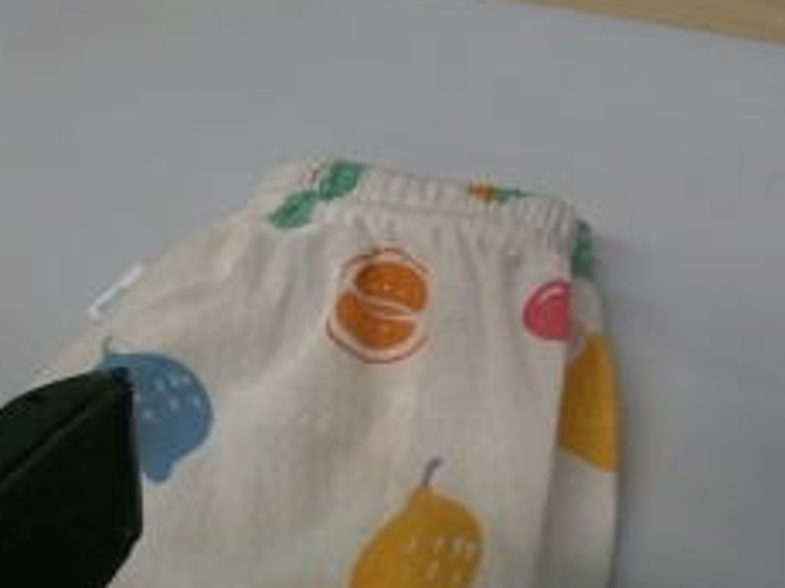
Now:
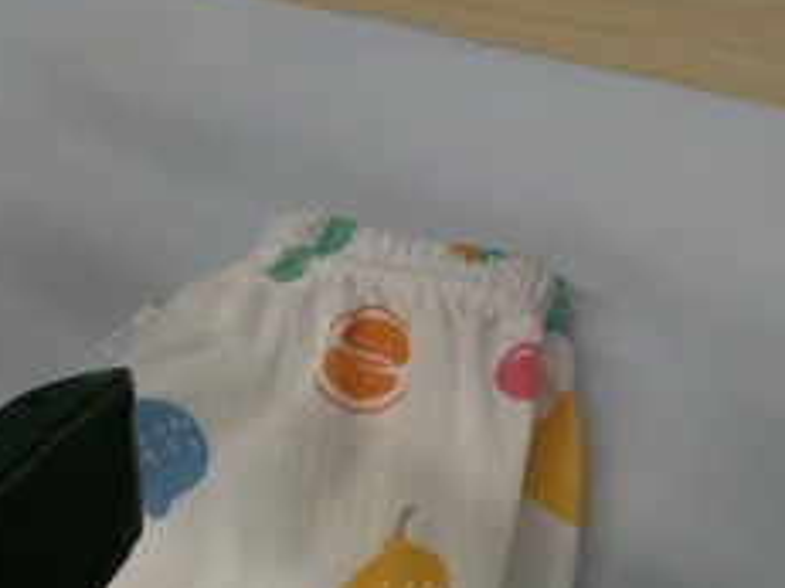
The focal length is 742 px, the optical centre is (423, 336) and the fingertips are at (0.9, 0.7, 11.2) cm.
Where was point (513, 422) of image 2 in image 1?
[544, 363]
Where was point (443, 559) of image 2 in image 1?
[474, 511]
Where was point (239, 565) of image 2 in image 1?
[249, 530]
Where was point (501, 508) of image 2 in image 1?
[535, 453]
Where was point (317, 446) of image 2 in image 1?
[331, 399]
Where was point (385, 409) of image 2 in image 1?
[403, 358]
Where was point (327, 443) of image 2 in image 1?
[342, 395]
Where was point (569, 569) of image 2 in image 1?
[608, 519]
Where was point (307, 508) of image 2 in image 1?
[322, 465]
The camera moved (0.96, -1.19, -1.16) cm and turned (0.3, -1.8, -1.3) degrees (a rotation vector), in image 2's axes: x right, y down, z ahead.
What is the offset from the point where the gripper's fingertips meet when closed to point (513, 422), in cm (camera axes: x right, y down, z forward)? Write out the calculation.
In image 1: (544, 363)
Lens distortion: small
Without the rotation = (544, 363) rotated by (-0.3, 1.8, 1.3) degrees = (567, 370)
Parallax in x = 567 - 513 = 54 px
Pixels from centre = 567 - 423 = 144 px
Depth = (focal length * move right - pixels from centre * move ahead) / parallax = (742 * 0.96 - 144 * (-1.16)) / 54 = (712.32 - (-167.04)) / 54 = 879.36 / 54 = 16.3 cm
Right of the camera = (x - centre x) * depth / focal length = (513 - 423) * 16.3 / 742 = 2.0 cm
Down from the camera = (y - centre y) * depth / focal length = (422 - 336) * 16.3 / 742 = 1.9 cm
Offset = (right, down, depth) - fingertips = (2.0, 1.9, 16.3) - (0.9, 0.7, 11.2) = (1.1, 1.2, 5.1) cm
Would closing now pinch that exact spot? no
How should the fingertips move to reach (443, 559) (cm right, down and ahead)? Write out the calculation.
In image 1: (474, 511)
Lens distortion: small
Without the rotation = (474, 511) rotated by (-0.3, 1.8, 1.3) degrees = (494, 517)
Parallax in x = 494 - 443 = 51 px
Pixels from centre = 494 - 423 = 71 px
Depth = (focal length * move right - pixels from centre * move ahead) / parallax = (742 * 0.96 - 71 * (-1.16)) / 51 = (712.32 - (-82.36)) / 51 = 794.68 / 51 = 15.6 cm
Right of the camera = (x - centre x) * depth / focal length = (443 - 423) * 15.6 / 742 = 0.4 cm
Down from the camera = (y - centre y) * depth / focal length = (559 - 336) * 15.6 / 742 = 4.7 cm
Offset = (right, down, depth) - fingertips = (0.4, 4.7, 15.6) - (0.9, 0.7, 11.2) = (-0.5, 4.0, 4.4) cm
Would closing now pinch that exact spot? no
